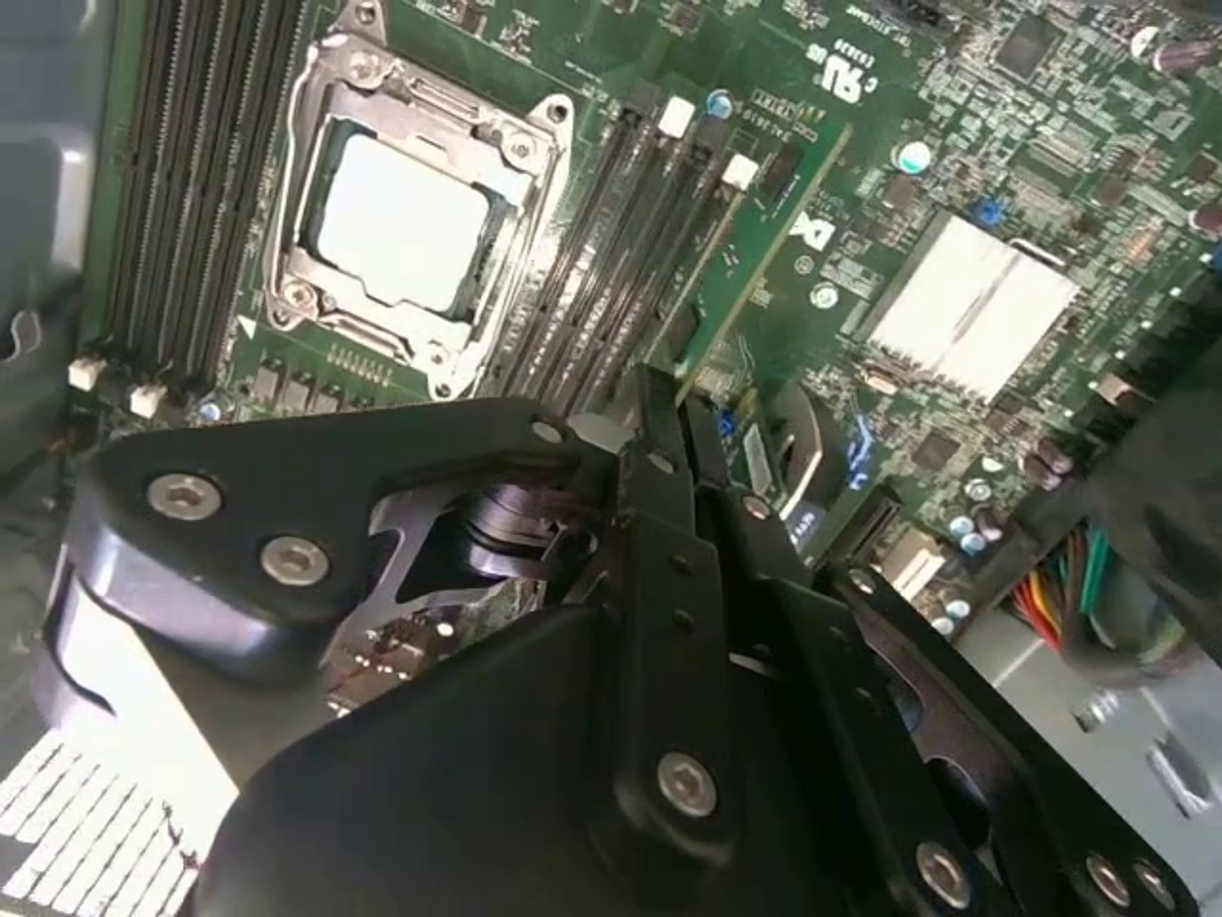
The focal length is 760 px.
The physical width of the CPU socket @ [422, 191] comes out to 0.074 metres.
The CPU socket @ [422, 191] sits 0.213 metres from the camera.
